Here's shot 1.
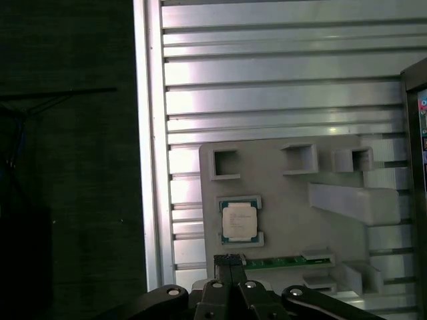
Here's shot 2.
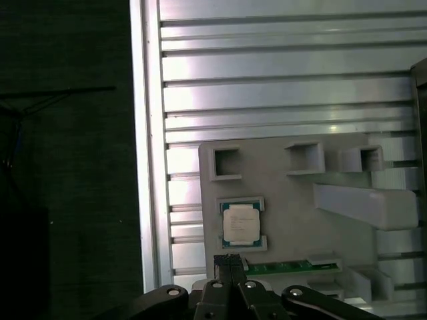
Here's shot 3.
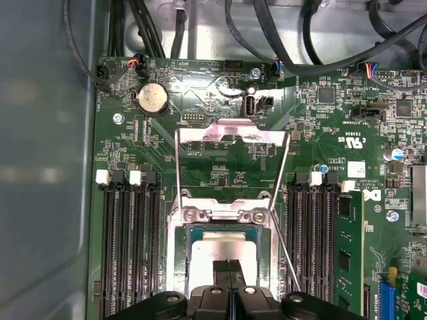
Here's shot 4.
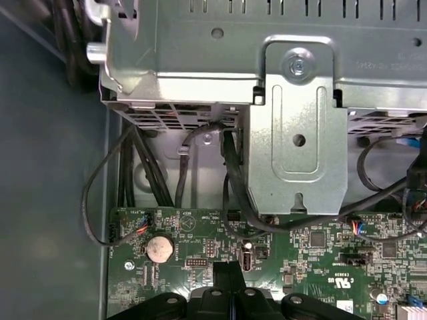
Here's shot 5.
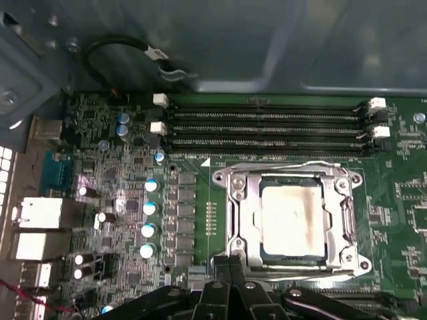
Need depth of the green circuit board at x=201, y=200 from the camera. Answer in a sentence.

It's 17.8 cm away.

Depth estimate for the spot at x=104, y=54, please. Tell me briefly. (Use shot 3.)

Around 19.3 cm.

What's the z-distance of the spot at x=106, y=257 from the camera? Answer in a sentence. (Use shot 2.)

I'd say 115.7 cm.

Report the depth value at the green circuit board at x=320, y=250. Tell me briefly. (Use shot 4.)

20.7 cm from the camera.

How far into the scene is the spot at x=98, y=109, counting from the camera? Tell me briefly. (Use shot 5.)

Close to 19.3 cm.

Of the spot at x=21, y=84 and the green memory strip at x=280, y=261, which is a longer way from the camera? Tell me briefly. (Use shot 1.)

the spot at x=21, y=84

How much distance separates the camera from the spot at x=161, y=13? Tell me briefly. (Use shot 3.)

Somewhere near 20.4 cm.

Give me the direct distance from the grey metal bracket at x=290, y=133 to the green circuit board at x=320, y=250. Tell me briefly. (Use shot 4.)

roughly 12.4 cm

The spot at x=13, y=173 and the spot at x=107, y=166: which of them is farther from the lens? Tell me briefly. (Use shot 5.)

Probably the spot at x=107, y=166.

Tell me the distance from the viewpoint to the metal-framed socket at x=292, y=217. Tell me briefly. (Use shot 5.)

16.8 cm, roughly.

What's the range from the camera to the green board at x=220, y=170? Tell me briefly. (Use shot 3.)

Somewhere near 18.3 cm.

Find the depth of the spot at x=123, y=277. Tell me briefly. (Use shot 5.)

Roughly 16.7 cm from the viewpoint.

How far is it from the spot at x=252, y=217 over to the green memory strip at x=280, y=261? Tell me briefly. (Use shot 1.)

Approximately 6.7 cm.

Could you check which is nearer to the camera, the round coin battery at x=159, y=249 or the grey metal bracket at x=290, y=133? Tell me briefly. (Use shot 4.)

Looks like the grey metal bracket.

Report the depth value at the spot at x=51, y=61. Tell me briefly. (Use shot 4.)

Approximately 12.8 cm.

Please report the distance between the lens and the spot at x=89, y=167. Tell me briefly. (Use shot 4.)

Somewhere near 17.3 cm.

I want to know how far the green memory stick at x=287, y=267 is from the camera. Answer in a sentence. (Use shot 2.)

It's roughly 31.4 cm from the lens.

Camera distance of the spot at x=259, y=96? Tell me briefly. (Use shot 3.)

About 18.7 cm from the camera.

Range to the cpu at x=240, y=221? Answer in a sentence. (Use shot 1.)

It's roughly 33.3 cm from the lens.

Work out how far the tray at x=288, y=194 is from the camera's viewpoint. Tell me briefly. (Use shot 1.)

Depth: 35.1 cm.

